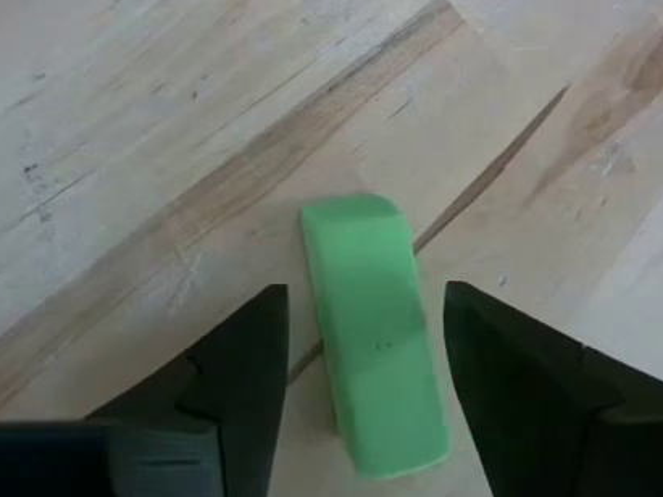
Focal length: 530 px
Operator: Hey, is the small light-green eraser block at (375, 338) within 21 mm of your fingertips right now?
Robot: yes
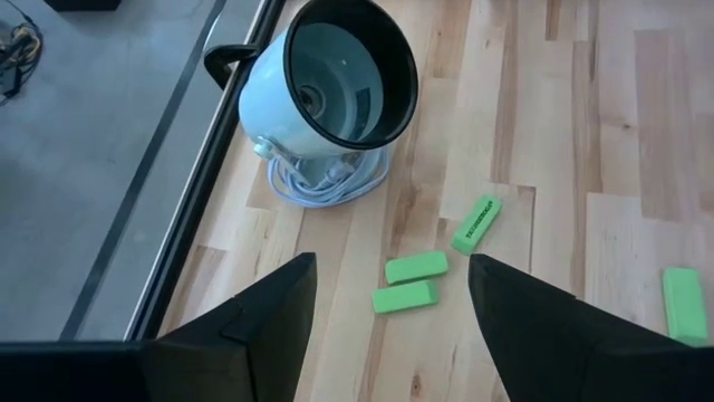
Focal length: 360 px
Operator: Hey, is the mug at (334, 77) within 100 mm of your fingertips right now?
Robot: no
